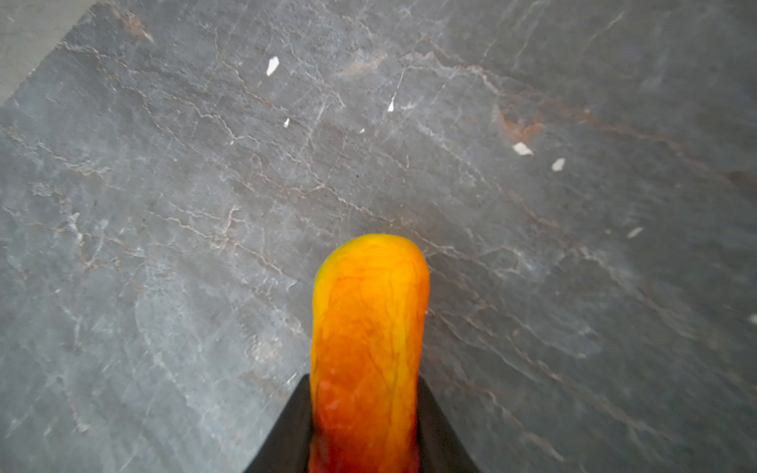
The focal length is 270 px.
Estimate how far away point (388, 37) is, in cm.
12.7
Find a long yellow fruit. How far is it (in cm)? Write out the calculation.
Pixel: (371, 280)
Edges: (311, 352), (420, 356)
Apparent size = √((420 − 311)² + (356 − 352)²) = 109 px
True size ≈ 3.2 cm
Distance = focal length × true size ÷ apparent size = 270 × 3.2 ÷ 109 = 7.9 cm
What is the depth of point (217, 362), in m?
0.13
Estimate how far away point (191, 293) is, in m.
0.13
